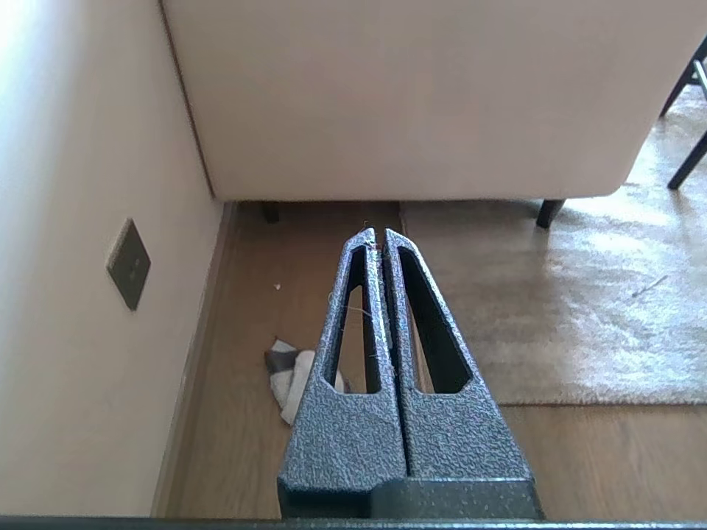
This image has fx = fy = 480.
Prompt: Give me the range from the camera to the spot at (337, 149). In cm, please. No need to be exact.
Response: About 89cm.

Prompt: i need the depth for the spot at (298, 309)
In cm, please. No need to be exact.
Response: About 98cm.

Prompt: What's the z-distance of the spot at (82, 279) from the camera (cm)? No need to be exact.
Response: Around 47cm.

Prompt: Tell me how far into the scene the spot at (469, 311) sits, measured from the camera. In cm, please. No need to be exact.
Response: Somewhere near 98cm.

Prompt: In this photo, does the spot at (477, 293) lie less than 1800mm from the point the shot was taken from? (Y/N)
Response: Y

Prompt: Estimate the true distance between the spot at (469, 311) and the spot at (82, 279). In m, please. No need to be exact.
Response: ~0.72m

